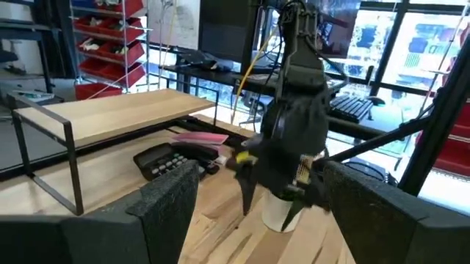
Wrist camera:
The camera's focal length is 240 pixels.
* **distance from fingertips to the white plant pot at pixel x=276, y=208:** 347 mm
